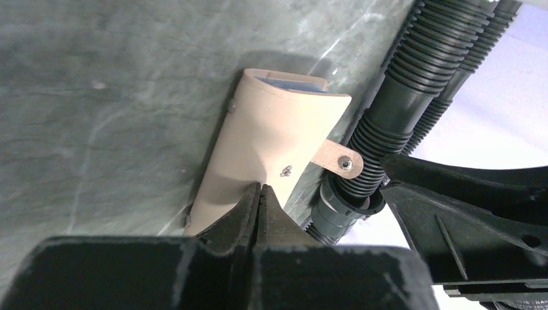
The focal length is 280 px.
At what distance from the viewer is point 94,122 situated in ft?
0.285

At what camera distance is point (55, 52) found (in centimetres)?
6.9

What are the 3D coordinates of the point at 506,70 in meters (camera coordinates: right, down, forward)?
(0.619, -0.230, 0.730)

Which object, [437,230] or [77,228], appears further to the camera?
[437,230]

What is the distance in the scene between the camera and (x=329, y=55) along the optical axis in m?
0.161

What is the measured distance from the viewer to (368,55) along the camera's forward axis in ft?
0.652

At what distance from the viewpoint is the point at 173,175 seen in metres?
0.130

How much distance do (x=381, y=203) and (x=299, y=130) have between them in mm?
205

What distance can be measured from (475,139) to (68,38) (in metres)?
0.915

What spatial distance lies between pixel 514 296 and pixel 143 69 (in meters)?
0.239

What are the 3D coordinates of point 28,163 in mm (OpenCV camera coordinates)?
(-71, 2, 80)

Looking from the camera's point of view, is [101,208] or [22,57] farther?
[101,208]

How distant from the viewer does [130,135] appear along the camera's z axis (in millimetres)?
99

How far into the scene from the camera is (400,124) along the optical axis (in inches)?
9.02

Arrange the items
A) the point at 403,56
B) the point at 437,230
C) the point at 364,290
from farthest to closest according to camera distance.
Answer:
the point at 403,56 > the point at 437,230 > the point at 364,290

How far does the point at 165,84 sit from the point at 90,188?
4.7cm

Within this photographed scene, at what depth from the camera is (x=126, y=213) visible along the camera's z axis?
123mm

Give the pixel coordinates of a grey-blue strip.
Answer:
(297, 86)
